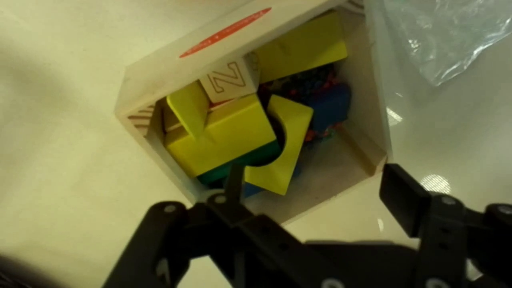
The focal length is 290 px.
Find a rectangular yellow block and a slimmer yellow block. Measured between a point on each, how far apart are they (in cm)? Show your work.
Rectangular yellow block: at (310, 47), depth: about 17.8 cm
Slimmer yellow block: at (239, 131), depth: about 16.8 cm
Difference in the image plane: about 6.7 cm
Depth difference = 17.8 - 16.8 = 1.0 cm
Straight-line distance = sqrt(difference in the image plane^2 + depth difference^2) = sqrt(6.7^2 + 1.0^2) = 6.8 cm
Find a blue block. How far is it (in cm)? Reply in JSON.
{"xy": [329, 104], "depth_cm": 20.4}
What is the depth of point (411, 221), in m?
0.13
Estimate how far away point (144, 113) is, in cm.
14.1
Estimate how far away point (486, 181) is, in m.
0.36
